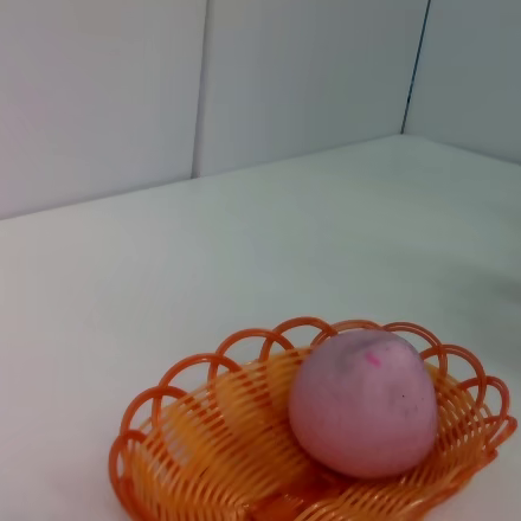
The true width of the dull pink peach at <362, 405> is 6.1 cm.
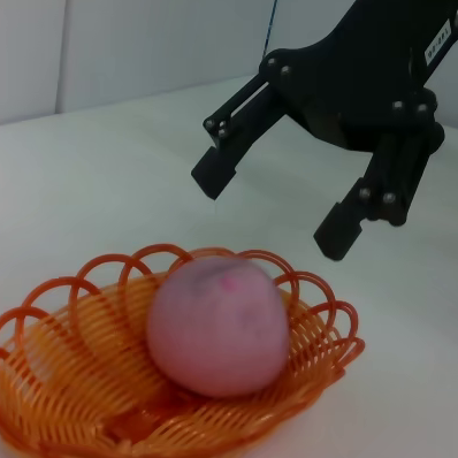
The true width of the peach at <216, 328> is 6.2 cm.
